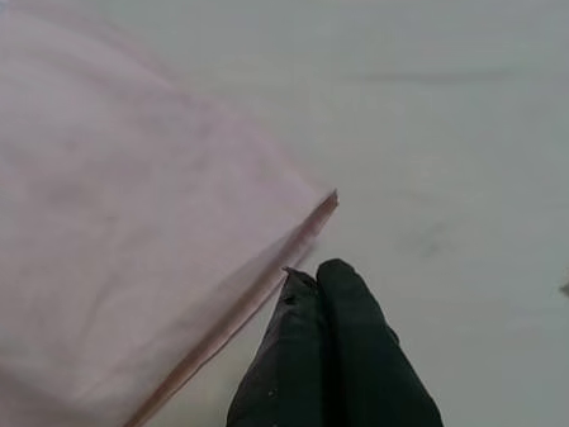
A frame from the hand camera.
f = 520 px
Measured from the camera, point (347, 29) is 0.375 m away.
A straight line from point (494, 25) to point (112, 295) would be 0.325 m long.
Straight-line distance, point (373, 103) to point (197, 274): 0.194 m.
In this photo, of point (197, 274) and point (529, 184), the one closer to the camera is point (197, 274).
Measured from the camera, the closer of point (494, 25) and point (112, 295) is point (112, 295).
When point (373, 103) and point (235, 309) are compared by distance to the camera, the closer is point (235, 309).
